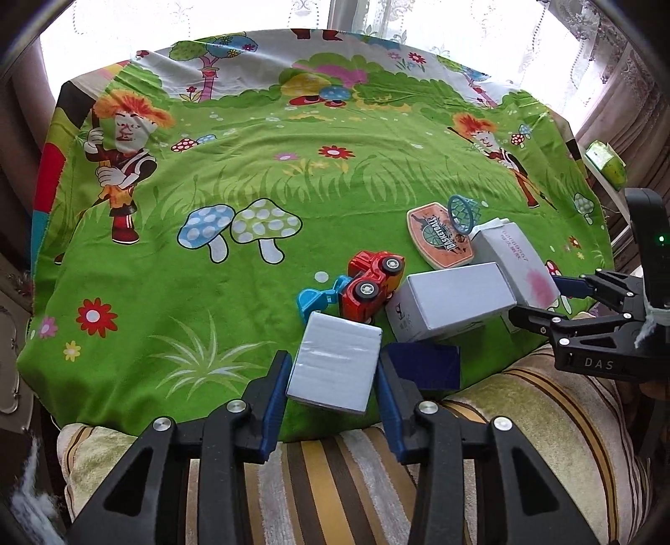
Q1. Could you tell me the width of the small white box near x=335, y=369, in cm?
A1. The breadth of the small white box near x=335, y=369 is about 3.4 cm.

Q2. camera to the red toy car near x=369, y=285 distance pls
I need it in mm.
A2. The red toy car near x=369, y=285 has a depth from the camera of 146 mm.

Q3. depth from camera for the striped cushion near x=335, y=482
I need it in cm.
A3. The distance from the camera to the striped cushion near x=335, y=482 is 8.6 cm.

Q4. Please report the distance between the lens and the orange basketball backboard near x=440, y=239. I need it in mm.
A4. The orange basketball backboard near x=440, y=239 is at a depth of 202 mm.

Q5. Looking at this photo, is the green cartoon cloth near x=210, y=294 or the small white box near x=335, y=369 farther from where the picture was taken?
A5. Between the green cartoon cloth near x=210, y=294 and the small white box near x=335, y=369, the greater distance from the camera belongs to the green cartoon cloth.

